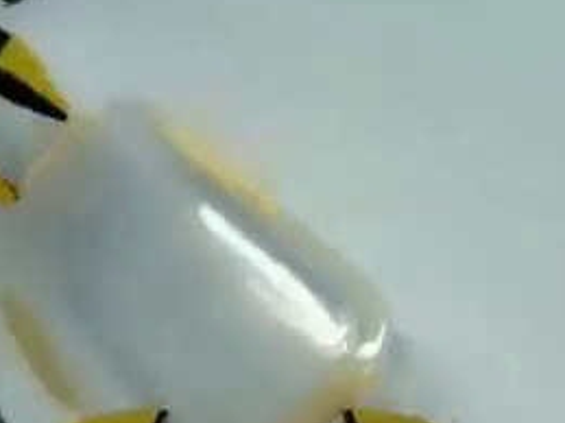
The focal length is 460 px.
The spot at column 505, row 415 is at a depth of 177 mm.
From where the picture was taken, the spot at column 430, row 389 is about 192 mm away.
From the viewpoint of this photo, the spot at column 356, row 7 is 297 mm away.
